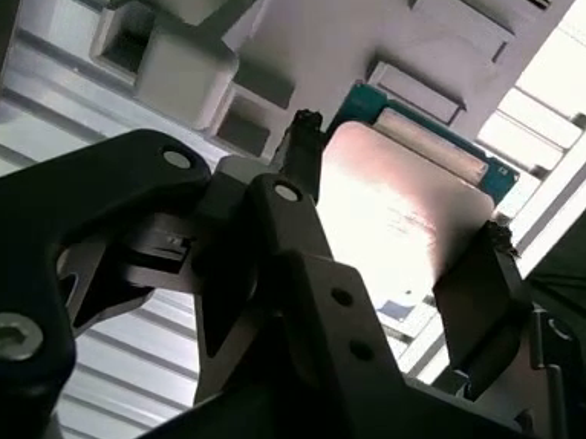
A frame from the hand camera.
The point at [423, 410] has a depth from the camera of 7.8cm.
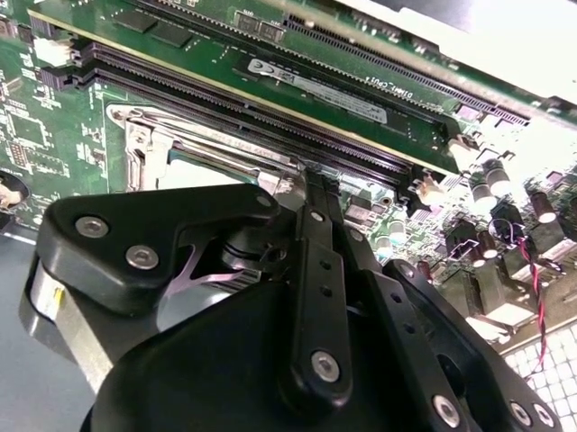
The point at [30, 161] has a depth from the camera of 18.7cm.
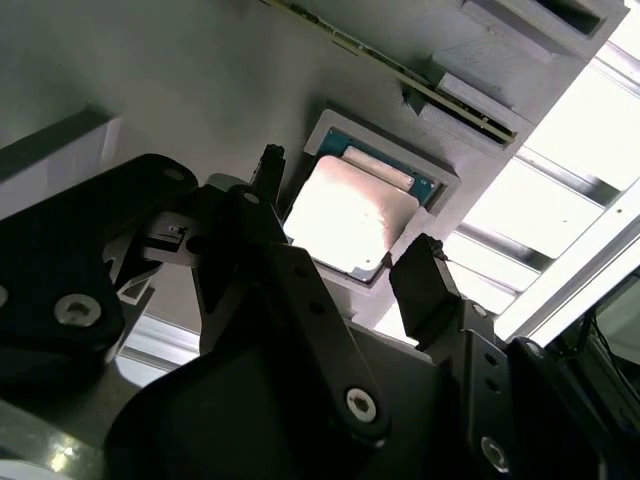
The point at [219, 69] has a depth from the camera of 14.1cm.
